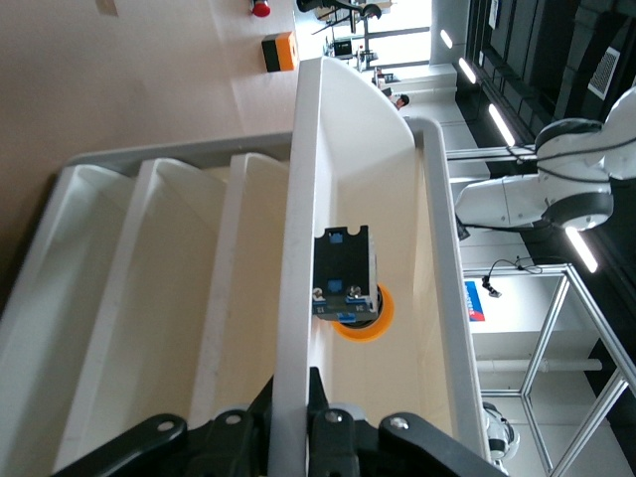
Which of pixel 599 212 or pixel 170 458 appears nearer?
pixel 170 458

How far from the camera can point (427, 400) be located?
224 mm

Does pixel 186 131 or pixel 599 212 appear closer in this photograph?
pixel 186 131

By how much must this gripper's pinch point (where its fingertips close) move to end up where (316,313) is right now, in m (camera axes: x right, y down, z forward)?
(0.008, -0.027, 0.031)

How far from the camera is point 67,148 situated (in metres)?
0.309

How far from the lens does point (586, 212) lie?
1.887 ft

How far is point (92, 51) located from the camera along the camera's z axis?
342mm

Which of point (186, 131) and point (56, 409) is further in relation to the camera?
point (186, 131)

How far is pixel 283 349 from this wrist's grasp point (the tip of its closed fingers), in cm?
3.6

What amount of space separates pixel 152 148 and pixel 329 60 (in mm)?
154

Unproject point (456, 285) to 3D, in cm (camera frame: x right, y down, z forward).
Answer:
(7.1, 2.3, 20.3)

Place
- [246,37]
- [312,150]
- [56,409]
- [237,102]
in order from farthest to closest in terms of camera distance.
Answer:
[246,37] > [237,102] > [56,409] > [312,150]

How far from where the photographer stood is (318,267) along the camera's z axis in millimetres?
185

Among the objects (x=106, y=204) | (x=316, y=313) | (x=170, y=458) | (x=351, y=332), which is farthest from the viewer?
(x=106, y=204)

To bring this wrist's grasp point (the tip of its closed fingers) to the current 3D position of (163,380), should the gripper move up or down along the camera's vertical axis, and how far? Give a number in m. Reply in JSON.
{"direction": "down", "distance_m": 0.026}

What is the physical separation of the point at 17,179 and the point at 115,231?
0.071m

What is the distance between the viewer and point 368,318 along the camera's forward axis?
0.202 meters

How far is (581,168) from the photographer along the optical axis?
1.878 feet

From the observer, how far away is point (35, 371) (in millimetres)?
246

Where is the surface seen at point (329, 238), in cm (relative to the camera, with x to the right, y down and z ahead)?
(0.4, -0.2, 19.1)

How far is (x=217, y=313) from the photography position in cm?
21.7

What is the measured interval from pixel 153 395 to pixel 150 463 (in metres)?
0.157

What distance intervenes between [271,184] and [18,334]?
0.188 metres

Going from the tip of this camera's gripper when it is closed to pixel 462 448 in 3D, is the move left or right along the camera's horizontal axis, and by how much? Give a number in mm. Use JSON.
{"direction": "right", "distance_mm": 47}

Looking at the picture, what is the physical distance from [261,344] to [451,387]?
11.3cm

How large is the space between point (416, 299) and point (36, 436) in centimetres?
25.5

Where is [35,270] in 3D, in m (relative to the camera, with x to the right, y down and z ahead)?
(-0.192, 0.019, 0.256)
